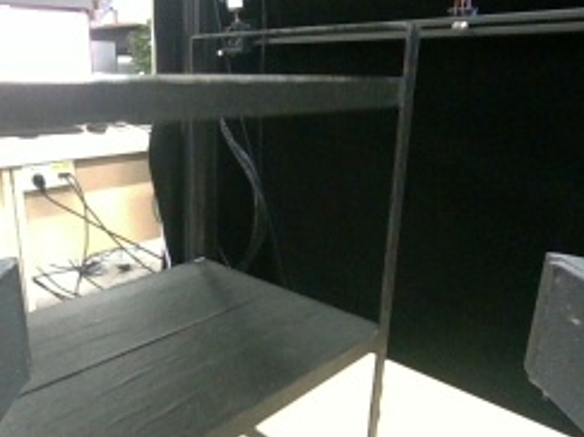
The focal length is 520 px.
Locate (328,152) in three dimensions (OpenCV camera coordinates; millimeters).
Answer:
(96, -184, 1488)

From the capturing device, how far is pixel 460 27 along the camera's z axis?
1.138 m

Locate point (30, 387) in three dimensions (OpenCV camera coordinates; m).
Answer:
(-0.149, 0.096, 0.279)

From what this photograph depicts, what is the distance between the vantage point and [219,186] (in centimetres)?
178.9

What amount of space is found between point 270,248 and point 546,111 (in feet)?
2.897

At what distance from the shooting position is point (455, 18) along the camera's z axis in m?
1.142

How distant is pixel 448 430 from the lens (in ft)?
1.714

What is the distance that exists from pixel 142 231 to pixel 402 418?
171.6cm

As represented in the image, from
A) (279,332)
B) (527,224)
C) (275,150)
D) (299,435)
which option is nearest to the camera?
(279,332)

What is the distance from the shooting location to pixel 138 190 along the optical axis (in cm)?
203.3

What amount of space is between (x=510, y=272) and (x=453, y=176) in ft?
0.811

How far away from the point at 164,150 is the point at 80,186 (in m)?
0.439

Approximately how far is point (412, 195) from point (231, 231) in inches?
27.57

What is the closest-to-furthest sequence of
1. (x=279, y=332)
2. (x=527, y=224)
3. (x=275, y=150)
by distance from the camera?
1. (x=279, y=332)
2. (x=527, y=224)
3. (x=275, y=150)

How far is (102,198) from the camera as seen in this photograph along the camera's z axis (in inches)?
75.50

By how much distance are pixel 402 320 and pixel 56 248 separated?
47.74 inches

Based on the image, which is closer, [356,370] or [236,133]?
[356,370]

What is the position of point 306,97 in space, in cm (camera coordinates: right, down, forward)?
(0.7, -6.3, 27.6)

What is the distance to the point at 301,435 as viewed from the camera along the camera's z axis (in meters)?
0.500

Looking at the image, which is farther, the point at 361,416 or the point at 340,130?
the point at 340,130

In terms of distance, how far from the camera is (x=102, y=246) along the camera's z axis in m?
1.930

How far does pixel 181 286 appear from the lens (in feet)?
1.392

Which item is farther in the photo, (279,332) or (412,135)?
(412,135)
